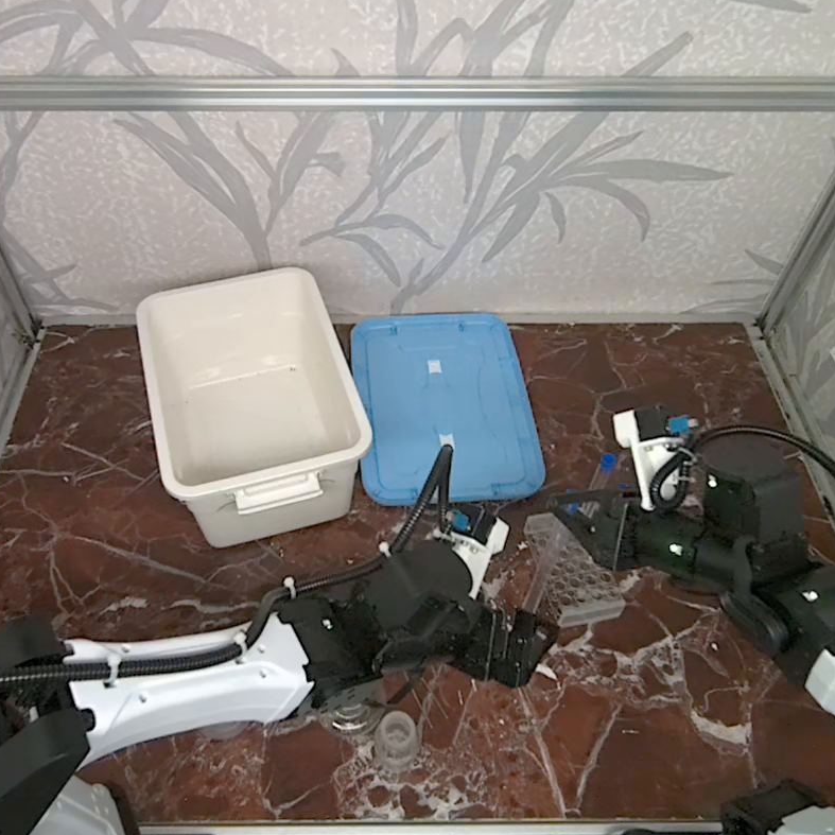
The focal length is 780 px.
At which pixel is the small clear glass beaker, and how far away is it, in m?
(397, 751), 0.824 m
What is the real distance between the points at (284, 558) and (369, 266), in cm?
47.5
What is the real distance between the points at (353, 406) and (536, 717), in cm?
39.8
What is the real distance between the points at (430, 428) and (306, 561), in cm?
25.9
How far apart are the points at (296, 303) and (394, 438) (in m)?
0.230
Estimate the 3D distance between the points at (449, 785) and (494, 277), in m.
0.730
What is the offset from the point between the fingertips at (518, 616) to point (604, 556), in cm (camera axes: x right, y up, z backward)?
5.4, 8.3, 10.5
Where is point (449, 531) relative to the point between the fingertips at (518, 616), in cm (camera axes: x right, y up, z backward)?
-7.8, 10.0, 7.9
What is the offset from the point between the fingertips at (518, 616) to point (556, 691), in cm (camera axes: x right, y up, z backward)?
6.0, -10.9, -9.0
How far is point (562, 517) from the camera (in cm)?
75.4
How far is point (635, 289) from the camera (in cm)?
125.5
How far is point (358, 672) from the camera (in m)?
0.597
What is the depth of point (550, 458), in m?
1.074
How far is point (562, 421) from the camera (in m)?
1.115
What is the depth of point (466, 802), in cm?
80.1
